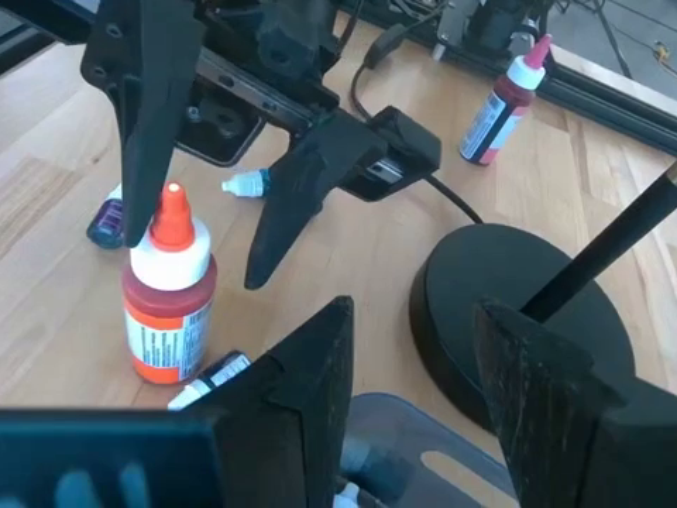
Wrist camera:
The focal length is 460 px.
From the camera's point of view, is the spot at pixel [124, 354] or the upright orange food coloring bottle at [167, 305] farther away?
=> spot at pixel [124, 354]
Work out how far the spot at pixel [481, 153] is from the camera's viewpoint. (Unit: millimetres) Just the number.
=> 405
Does the spot at pixel [509, 371] sit beyond the 200 millimeters mark from the camera?
=> No.
